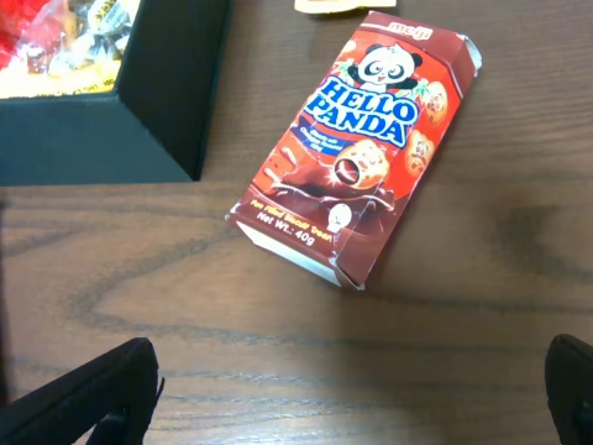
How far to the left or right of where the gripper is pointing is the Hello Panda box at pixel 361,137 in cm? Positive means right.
+0.7
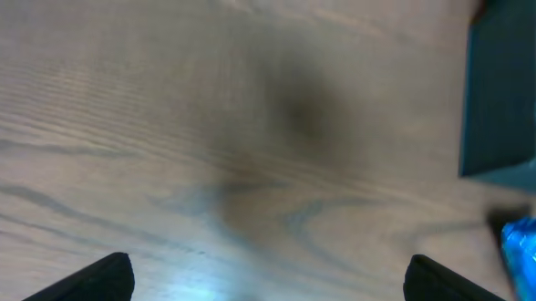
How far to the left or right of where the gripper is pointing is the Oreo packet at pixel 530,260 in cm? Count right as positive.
+22.6
